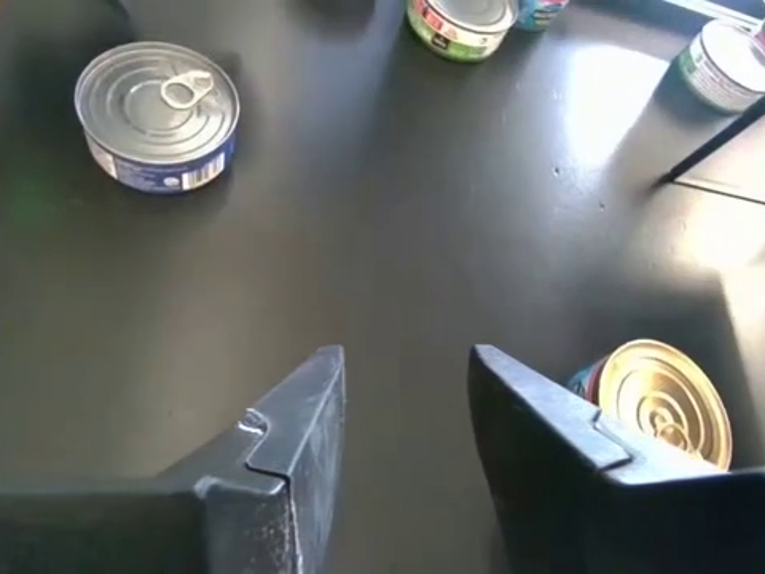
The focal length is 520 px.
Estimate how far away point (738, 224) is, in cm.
44.0
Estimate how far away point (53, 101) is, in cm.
31.3
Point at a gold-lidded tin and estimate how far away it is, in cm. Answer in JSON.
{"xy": [660, 397], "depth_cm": 29.4}
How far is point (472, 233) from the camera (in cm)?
35.8
